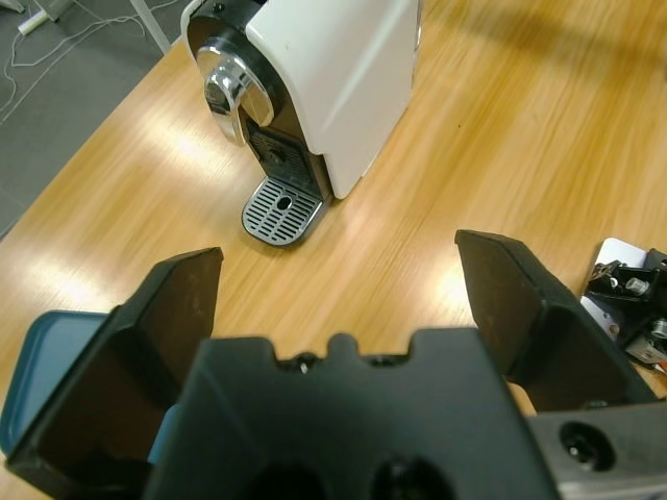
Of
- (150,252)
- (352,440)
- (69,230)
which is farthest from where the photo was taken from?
(69,230)

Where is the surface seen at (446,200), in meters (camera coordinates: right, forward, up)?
(0.126, 0.368, 0.083)

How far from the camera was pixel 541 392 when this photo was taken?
83mm

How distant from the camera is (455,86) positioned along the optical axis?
0.417 metres

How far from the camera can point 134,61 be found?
1.701 m

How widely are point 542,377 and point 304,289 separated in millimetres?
290

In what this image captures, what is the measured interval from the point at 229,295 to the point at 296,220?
119 millimetres

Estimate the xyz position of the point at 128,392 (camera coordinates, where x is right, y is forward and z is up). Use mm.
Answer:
(-51, 74, -29)

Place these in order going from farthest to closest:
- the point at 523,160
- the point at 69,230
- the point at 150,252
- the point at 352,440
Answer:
the point at 69,230
the point at 150,252
the point at 523,160
the point at 352,440

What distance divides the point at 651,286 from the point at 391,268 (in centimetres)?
23.3

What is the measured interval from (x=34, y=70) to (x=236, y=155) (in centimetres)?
251.1

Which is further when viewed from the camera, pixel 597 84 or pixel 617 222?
pixel 597 84

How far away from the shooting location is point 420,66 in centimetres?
43.7

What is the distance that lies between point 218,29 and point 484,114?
0.336 meters

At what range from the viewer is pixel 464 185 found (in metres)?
0.371

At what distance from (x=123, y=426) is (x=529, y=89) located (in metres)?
0.522

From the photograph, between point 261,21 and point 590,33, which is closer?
point 261,21

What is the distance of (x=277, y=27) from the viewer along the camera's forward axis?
0.191m

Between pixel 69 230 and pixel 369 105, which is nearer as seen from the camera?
pixel 369 105

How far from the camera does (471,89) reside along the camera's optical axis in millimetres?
413

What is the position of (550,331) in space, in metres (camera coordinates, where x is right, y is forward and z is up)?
(0.052, 0.076, -0.015)

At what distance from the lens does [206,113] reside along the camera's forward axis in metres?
0.461

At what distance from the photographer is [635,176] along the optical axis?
34.6 cm
